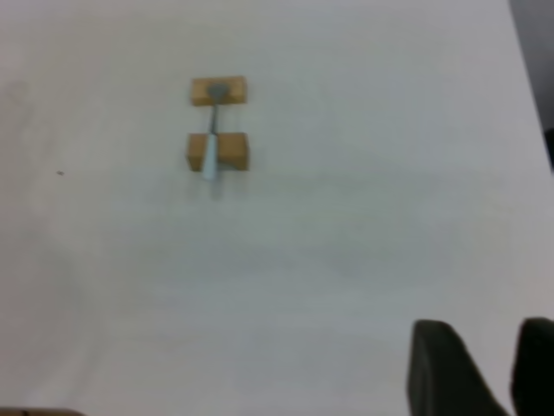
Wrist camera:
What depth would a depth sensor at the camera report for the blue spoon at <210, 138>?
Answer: 0.541 m.
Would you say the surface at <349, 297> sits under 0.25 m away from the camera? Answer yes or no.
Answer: No.
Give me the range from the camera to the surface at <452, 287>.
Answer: 0.489 m.
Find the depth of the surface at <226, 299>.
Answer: 0.493 m.
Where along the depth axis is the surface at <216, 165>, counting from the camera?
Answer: 0.568 m.
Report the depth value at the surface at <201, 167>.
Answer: 0.560 m.
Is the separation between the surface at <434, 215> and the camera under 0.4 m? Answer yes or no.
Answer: No.
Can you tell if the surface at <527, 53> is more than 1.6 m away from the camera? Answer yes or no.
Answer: No.
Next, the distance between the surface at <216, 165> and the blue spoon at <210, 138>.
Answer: 0.038 m.
